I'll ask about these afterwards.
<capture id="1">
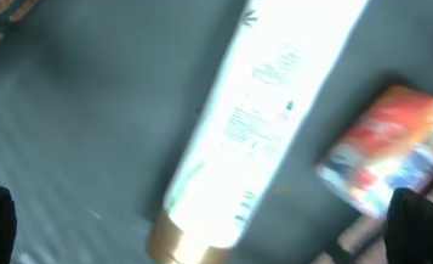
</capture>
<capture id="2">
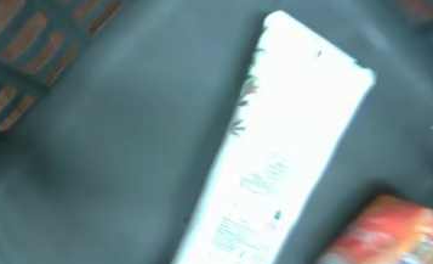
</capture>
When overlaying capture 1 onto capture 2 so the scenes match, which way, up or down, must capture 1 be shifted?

down

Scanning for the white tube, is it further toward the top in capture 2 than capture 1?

no

